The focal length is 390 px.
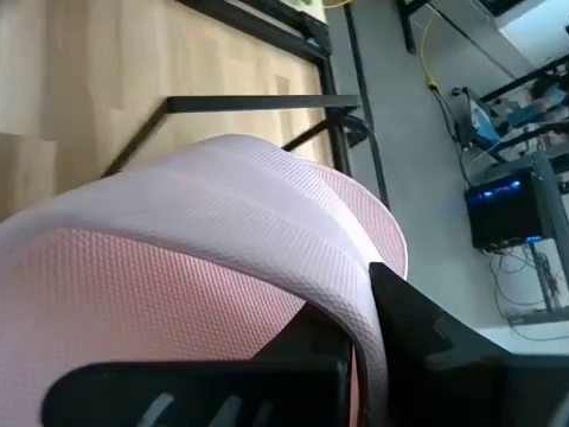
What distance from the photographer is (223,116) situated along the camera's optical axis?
19.34 inches

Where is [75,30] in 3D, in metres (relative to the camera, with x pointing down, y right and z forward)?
(-0.185, -0.209, 0.410)

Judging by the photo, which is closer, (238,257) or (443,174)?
(238,257)

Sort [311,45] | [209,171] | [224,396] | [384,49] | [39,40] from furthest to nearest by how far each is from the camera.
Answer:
[384,49]
[311,45]
[39,40]
[209,171]
[224,396]

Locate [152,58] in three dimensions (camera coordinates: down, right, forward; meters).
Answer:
(-0.176, -0.149, 0.455)

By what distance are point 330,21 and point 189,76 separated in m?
2.20

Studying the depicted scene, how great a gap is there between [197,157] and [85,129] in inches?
12.94

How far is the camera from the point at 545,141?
9.426ft

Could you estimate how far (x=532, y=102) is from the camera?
3.04m

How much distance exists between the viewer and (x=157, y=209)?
3.19 inches

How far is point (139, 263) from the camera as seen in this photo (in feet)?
0.38

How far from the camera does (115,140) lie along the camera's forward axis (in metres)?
0.40

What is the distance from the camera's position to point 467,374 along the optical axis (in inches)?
1.72

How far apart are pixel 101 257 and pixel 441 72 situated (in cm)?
367.2

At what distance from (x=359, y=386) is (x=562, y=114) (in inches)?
141.09

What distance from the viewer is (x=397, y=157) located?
7.857 feet

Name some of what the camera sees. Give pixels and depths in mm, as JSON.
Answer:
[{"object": "pale pink slide", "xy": [202, 250], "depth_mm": 74}]
